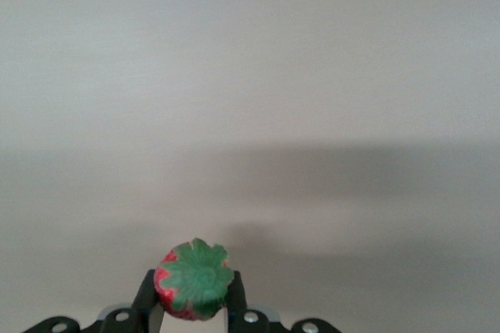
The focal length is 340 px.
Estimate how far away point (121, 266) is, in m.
0.216
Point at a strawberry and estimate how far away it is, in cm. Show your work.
Pixel: (193, 277)
Opposite edges: (178, 317), (205, 242)
Span in pixels = √((205 - 178)² + (317 - 242)²) = 80 px
Real span ≈ 3.1 cm
Depth = focal length × real span / span in pixels = 340 × 3.1 / 80 = 13.2 cm
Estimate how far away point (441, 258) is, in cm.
19.3
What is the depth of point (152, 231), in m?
0.210
